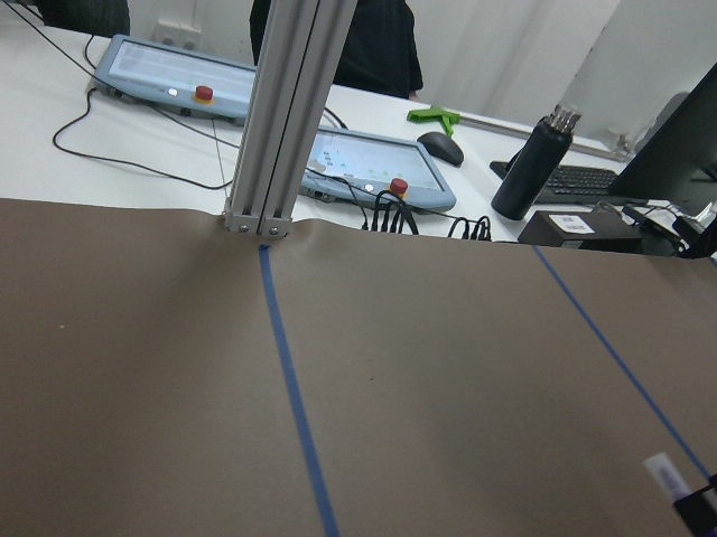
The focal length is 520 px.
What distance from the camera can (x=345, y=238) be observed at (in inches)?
23.63

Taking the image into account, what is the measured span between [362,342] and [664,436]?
0.331 m

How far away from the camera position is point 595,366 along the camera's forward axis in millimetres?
582

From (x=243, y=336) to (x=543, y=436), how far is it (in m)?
0.288

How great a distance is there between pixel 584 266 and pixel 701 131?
34.8 centimetres

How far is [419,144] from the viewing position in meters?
1.044

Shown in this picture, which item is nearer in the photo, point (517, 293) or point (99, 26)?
point (517, 293)

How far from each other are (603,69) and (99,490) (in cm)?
232.6

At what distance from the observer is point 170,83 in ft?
2.972

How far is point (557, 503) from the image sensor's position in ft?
1.407

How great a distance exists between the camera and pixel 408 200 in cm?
86.2

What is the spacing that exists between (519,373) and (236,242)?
0.319 metres

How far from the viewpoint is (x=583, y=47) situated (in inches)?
81.22

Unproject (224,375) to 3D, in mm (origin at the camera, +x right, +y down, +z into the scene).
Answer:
(-107, 83, 414)

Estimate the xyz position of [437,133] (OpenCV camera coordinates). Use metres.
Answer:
(0.171, -0.298, 1.127)

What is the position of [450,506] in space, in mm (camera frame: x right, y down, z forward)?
(70, 179, 395)

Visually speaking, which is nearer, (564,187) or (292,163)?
(292,163)

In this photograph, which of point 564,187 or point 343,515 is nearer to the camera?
point 343,515

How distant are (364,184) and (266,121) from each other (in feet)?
1.354

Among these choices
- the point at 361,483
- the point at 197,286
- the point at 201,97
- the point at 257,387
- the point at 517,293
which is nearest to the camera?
the point at 361,483

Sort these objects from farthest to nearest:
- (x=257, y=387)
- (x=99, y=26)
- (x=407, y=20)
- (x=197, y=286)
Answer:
(x=407, y=20) > (x=99, y=26) > (x=197, y=286) > (x=257, y=387)

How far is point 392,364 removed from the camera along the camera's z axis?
0.483 metres

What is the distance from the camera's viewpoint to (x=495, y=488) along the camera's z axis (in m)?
0.420
